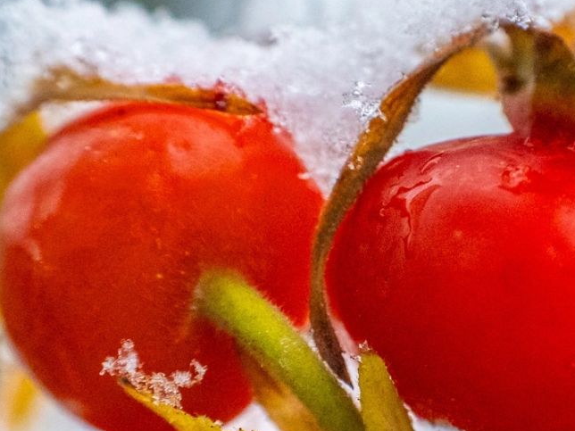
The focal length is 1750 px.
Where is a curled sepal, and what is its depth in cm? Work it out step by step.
Location: (356, 179)
Edges: (315, 343), (466, 32)
Span in the image = √((466 - 315)² + (343 - 32)²) = 346 px
True span ≈ 1.5 cm
Distance = focal length · true span / span in the image = 1750 · 1.5 / 346 = 7.6 cm
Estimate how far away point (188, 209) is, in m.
0.078
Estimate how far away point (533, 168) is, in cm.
7.3
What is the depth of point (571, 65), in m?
0.077
